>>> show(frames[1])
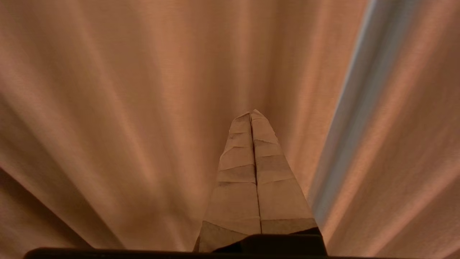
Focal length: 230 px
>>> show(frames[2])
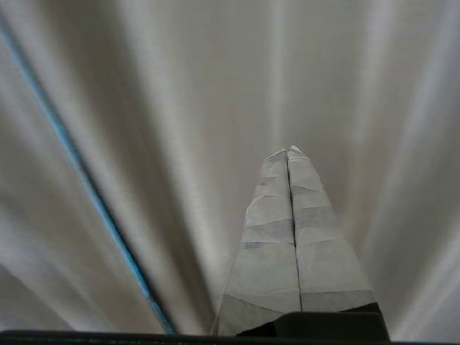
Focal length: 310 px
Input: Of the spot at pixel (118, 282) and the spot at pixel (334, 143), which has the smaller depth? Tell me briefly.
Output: Looks like the spot at pixel (334, 143).
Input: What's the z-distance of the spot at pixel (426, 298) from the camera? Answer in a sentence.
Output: The depth is 0.493 m.
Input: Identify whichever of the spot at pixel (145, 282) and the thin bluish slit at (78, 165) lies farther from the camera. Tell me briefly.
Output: the spot at pixel (145, 282)
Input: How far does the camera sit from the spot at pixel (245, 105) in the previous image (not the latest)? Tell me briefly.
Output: Maybe 0.337 m.
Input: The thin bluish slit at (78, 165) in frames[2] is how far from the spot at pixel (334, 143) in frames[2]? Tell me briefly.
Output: Around 0.300 m, point to point.
